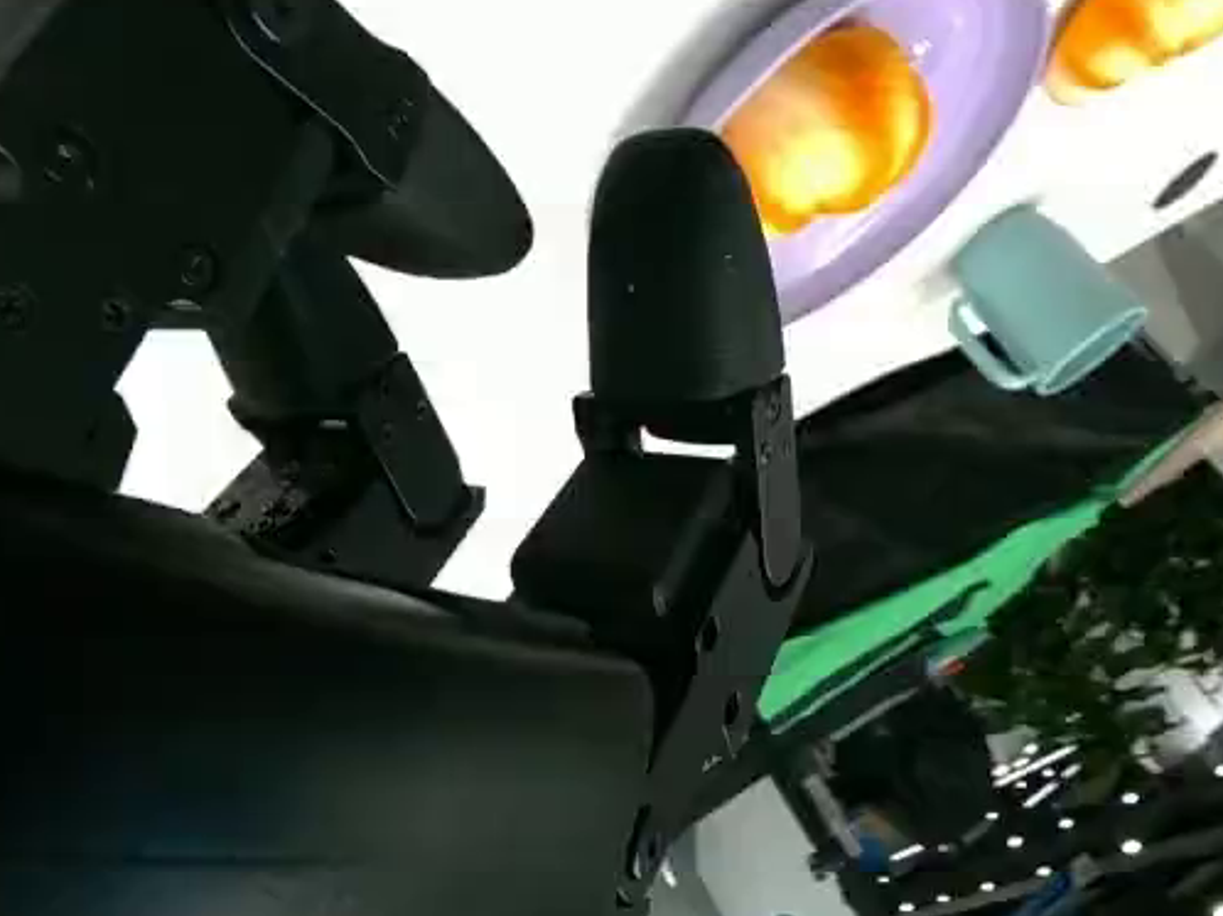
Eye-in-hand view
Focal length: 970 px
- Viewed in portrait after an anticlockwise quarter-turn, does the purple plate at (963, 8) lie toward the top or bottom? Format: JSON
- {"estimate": "top"}
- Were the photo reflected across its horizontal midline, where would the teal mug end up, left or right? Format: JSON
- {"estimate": "right"}
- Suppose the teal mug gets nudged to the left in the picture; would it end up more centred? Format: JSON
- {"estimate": "yes"}
